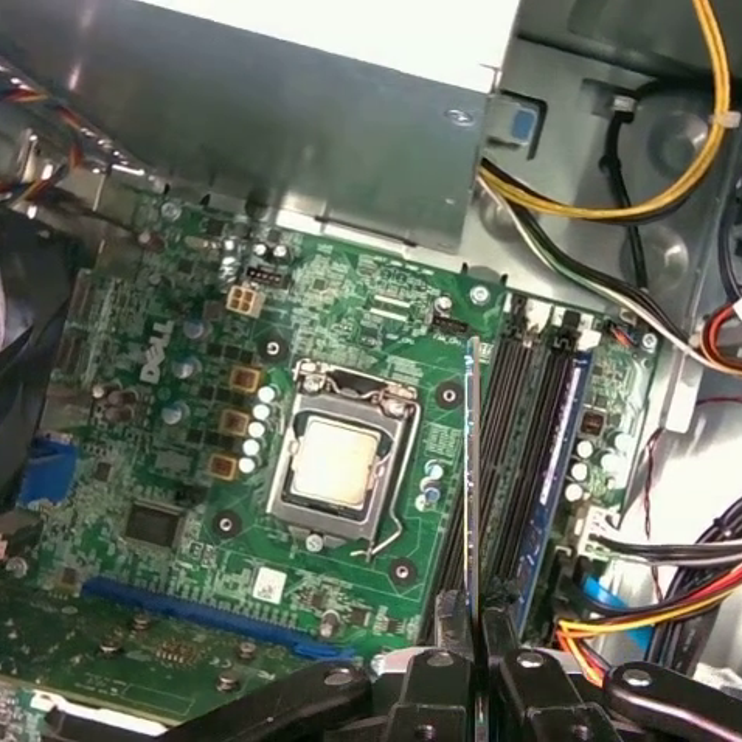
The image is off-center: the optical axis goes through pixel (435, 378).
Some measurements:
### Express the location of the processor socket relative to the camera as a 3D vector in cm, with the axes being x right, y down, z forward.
-3.3, 1.8, 24.9

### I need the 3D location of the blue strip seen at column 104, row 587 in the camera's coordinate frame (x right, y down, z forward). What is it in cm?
-13.3, 8.4, 24.4

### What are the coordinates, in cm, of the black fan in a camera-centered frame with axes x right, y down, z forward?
-12.8, -3.3, 18.2

